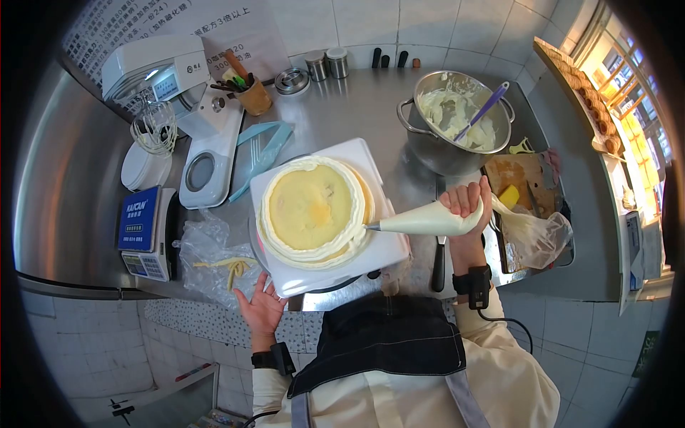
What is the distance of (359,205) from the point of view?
347mm

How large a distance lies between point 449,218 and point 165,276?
0.805m

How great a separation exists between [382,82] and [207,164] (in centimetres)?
70.7

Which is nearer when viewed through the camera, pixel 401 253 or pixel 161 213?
pixel 401 253

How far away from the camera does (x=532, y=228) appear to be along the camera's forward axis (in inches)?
9.83

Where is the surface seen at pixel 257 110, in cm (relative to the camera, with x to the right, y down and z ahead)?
(-30.0, -35.6, 63.9)

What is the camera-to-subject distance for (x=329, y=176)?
374 mm

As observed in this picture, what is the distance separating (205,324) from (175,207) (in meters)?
1.145

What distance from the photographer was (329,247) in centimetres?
33.9

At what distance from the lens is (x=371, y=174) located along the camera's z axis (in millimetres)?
432

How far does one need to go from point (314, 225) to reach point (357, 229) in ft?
0.230

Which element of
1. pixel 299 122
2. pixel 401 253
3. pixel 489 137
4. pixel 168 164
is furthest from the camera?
pixel 299 122

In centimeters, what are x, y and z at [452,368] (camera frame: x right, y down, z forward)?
(11.1, 16.0, 16.8)

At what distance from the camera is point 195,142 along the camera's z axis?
622mm

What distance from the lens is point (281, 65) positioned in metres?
0.639

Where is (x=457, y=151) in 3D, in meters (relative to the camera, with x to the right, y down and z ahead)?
(0.249, -0.146, 0.433)

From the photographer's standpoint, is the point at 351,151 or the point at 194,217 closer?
the point at 351,151

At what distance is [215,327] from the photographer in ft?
4.075

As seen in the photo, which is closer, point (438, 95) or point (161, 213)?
point (438, 95)

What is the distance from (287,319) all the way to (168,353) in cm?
139.6

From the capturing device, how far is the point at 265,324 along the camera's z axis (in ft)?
1.300

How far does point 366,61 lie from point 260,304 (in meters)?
0.829

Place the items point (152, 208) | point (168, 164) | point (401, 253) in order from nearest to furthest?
point (401, 253) → point (152, 208) → point (168, 164)
